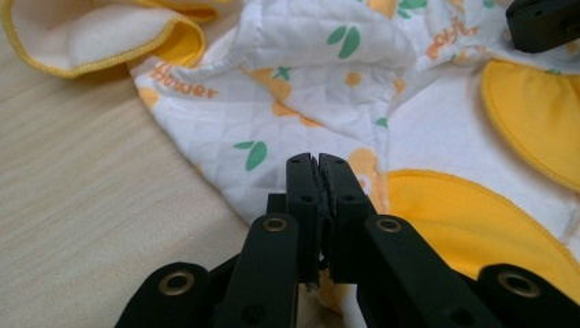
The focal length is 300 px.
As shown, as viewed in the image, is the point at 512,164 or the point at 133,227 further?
the point at 512,164

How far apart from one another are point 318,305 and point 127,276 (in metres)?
0.066

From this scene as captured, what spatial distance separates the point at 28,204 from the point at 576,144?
0.230 meters

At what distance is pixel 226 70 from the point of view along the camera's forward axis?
13.0 centimetres

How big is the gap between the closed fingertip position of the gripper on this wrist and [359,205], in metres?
0.039

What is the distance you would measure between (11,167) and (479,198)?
18.7 centimetres

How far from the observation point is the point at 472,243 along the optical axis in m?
0.110

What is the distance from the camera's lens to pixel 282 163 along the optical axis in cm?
11.5

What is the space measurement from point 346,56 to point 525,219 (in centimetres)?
9.9

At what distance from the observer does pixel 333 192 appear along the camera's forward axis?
81mm

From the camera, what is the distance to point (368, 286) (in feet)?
0.230

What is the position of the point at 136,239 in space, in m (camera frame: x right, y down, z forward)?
(-0.056, 0.027, 0.107)

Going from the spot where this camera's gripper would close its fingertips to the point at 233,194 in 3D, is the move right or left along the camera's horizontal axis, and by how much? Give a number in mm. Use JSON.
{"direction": "left", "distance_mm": 31}

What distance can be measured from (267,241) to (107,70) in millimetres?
125

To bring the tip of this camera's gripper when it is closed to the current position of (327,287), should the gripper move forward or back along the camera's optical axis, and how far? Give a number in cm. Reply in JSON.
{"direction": "back", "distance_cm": 2.9}

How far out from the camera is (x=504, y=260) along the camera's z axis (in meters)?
0.109

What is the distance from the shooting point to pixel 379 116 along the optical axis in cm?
13.2

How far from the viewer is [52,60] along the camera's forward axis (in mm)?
127

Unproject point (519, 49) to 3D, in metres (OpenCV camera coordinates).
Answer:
(0.117, -0.058, 0.150)

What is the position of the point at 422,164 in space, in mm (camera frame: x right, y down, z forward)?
(58, 0, 130)

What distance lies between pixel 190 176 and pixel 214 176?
0.41 inches

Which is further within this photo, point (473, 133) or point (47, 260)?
point (473, 133)

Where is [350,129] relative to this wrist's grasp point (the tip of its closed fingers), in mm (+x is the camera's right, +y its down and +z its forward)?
(17, -23, 15)

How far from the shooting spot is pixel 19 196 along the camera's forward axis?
110mm
